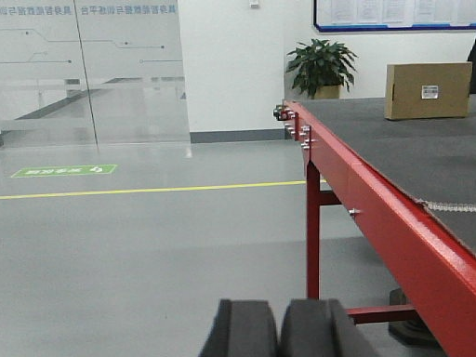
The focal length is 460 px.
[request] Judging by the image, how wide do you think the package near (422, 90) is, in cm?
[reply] roughly 12.1 cm
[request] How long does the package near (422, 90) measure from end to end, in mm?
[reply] around 198 mm
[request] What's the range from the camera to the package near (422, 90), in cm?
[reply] Roughly 107.2 cm.
